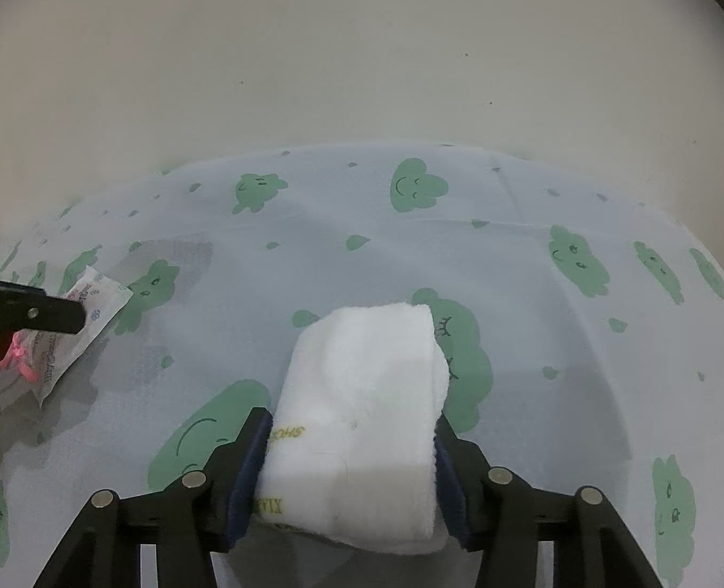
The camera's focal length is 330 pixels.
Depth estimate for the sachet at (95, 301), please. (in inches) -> It's about 7.1 in away.
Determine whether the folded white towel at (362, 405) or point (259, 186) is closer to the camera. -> It's the folded white towel at (362, 405).
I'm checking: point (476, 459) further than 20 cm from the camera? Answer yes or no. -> no
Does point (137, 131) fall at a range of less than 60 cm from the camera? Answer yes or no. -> yes
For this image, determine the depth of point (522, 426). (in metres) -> That's 0.114 m.
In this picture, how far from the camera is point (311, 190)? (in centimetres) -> Roughly 24.9 cm from the viewpoint.
